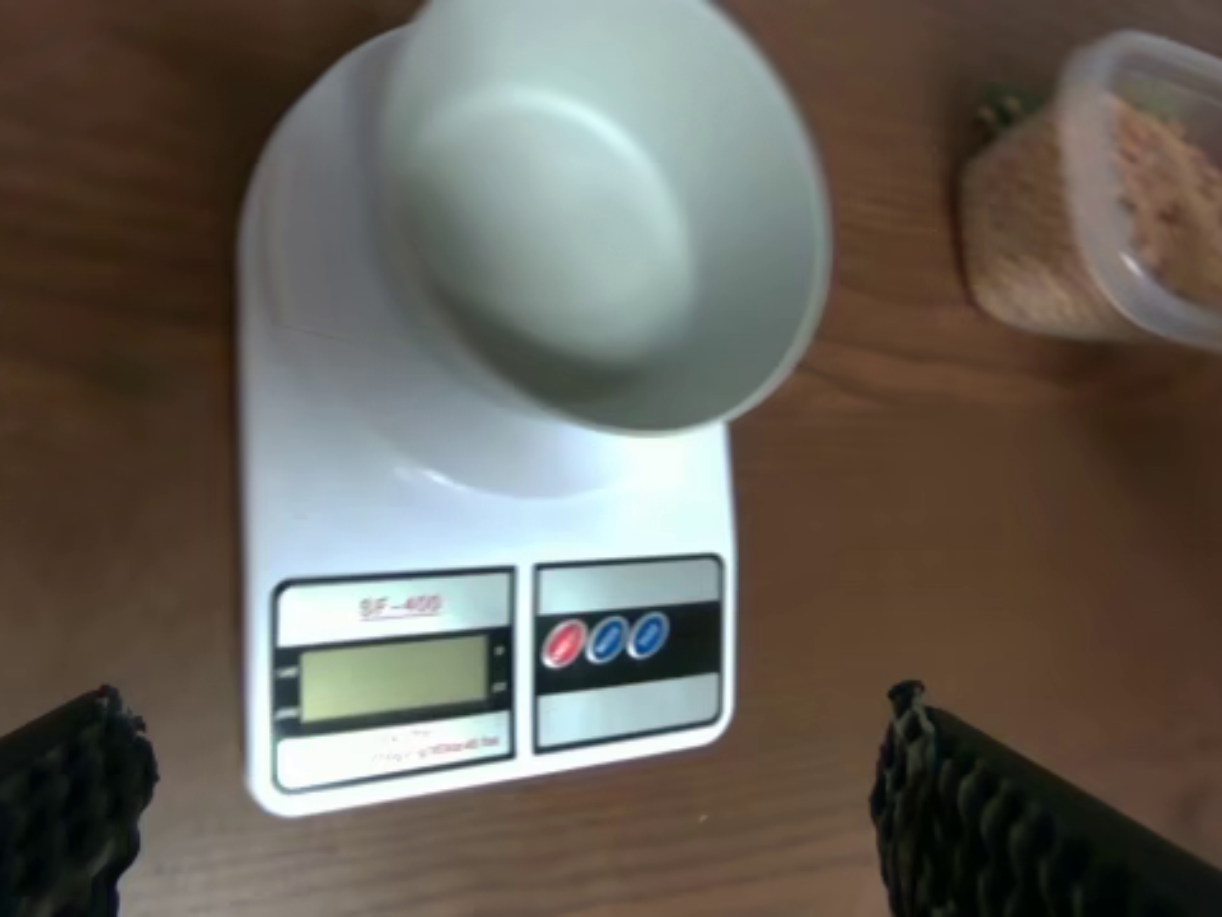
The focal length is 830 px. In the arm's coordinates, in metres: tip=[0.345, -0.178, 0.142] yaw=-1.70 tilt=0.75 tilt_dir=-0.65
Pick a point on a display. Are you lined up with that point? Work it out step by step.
Display: at (426, 673)
Going straight down, the gripper lands at: (298, 671)
Gap right in the picture ≈ 0.034 m
Gap up in the picture ≈ -0.002 m
Picture right, in the arm's axes = (cos(yaw), sin(yaw)) = (cos(-1.70), sin(-1.70)) = (-0.129, -0.992)
Picture up, in the arm's axes = (-sin(yaw), cos(yaw)) = (0.992, -0.129)
Move = gap right × picture right + gap up × picture up = 0.034 × (-0.129, -0.992) + (-0.002) × (0.992, -0.129) = (-0.006, -0.033) m
Target = tip + move = (0.345, -0.178) + (-0.006, -0.033) = (0.339, -0.211) m
Length of the move = √((-0.006)² + (-0.033)²) = 0.034 m
Lined up (within 0.02 m)? 0.034 ≥ 0.02, so no
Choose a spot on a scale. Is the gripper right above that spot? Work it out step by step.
Scale: at (490, 546)
Going straight down, the gripper lands at: (298, 671)
Gap right in the picture ≈ 0.050 m
Gap up in the picture ≈ 0.034 m
Picture right, in the arm's axes = (cos(yaw), sin(yaw)) = (cos(-1.70), sin(-1.70)) = (-0.129, -0.992)
Picture up, in the arm's axes = (-sin(yaw), cos(yaw)) = (0.992, -0.129)
Move = gap right × picture right + gap up × picture up = 0.050 × (-0.129, -0.992) + 0.034 × (0.992, -0.129) = (0.027, -0.054) m
Target = tip + move = (0.345, -0.178) + (0.027, -0.054) = (0.372, -0.232) m
Length of the move = √(0.027² + (-0.054)²) = 0.060 m
Lined up (within 0.02 m)? 0.060 ≥ 0.02, so no
